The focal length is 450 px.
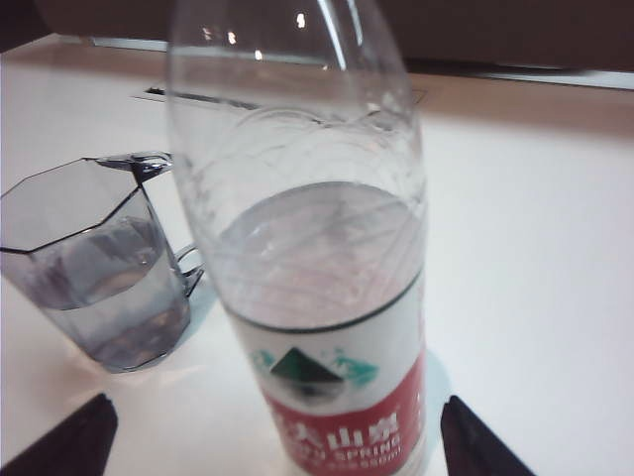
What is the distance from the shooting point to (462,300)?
0.27 meters

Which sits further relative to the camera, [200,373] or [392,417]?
[200,373]

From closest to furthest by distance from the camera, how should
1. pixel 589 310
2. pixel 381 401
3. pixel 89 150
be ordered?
pixel 381 401 < pixel 589 310 < pixel 89 150

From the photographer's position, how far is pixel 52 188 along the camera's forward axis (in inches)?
9.85

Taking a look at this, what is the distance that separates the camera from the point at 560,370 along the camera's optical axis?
228 mm

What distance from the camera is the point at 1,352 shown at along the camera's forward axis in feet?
0.96

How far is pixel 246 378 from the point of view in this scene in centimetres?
25.0

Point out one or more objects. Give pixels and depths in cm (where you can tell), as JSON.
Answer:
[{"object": "bottle", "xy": [317, 269]}, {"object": "mug", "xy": [94, 262], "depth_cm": 20.9}]

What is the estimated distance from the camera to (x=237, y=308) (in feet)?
0.38

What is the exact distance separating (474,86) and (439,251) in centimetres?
26.6

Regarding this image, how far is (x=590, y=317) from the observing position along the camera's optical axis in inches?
9.78

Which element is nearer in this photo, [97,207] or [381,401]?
[381,401]

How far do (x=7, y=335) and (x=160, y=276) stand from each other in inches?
5.64

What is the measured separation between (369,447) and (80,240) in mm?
148

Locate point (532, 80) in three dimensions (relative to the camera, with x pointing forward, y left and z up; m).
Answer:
(0.480, -0.222, 0.165)

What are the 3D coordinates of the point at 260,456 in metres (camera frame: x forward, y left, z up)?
(0.216, 0.030, -0.105)

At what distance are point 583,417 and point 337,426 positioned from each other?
137 millimetres

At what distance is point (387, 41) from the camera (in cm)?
53.0
